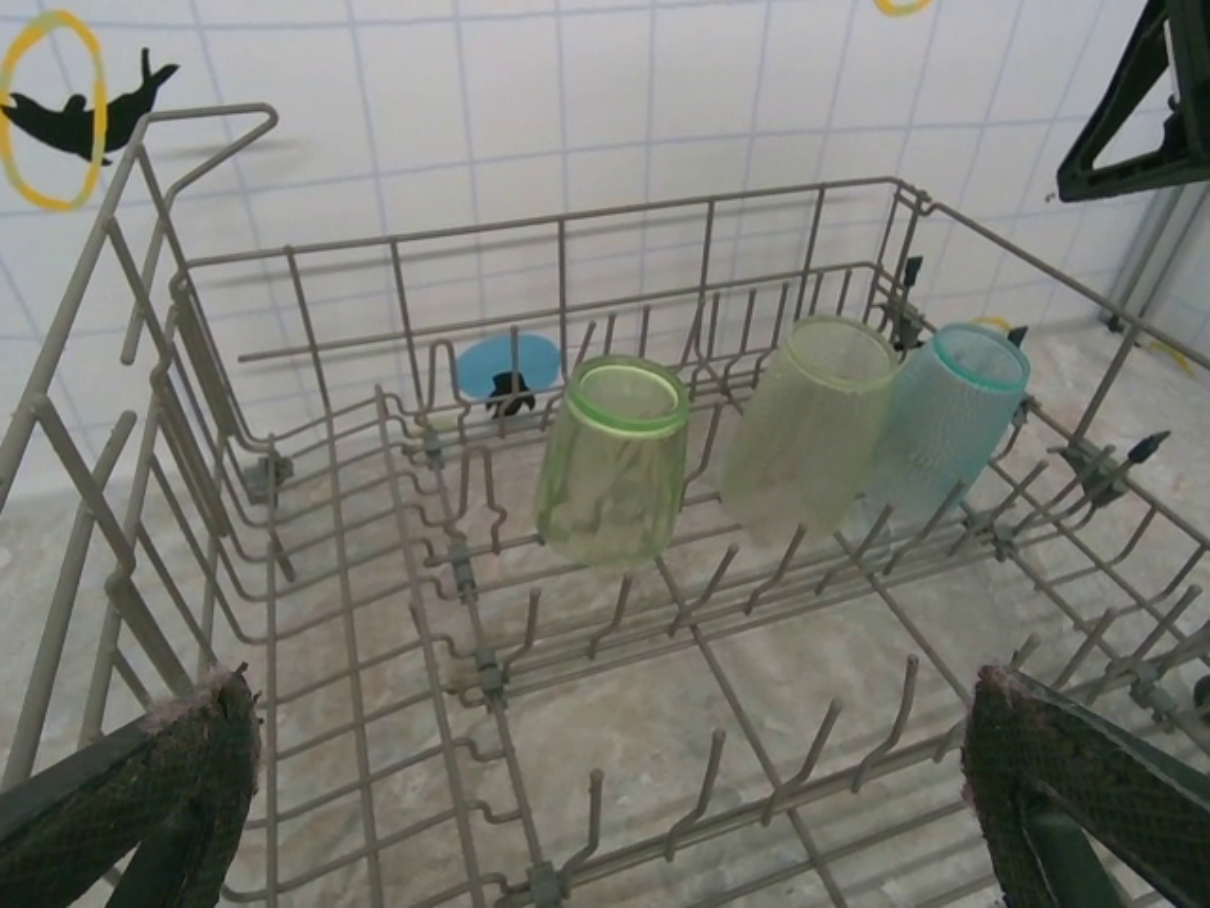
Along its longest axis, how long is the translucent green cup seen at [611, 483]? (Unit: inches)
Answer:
It comes to about 4.5 inches.
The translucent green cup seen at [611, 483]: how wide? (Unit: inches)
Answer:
My estimate is 2.8 inches.
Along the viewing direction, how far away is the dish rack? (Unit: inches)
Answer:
That's 18.5 inches.
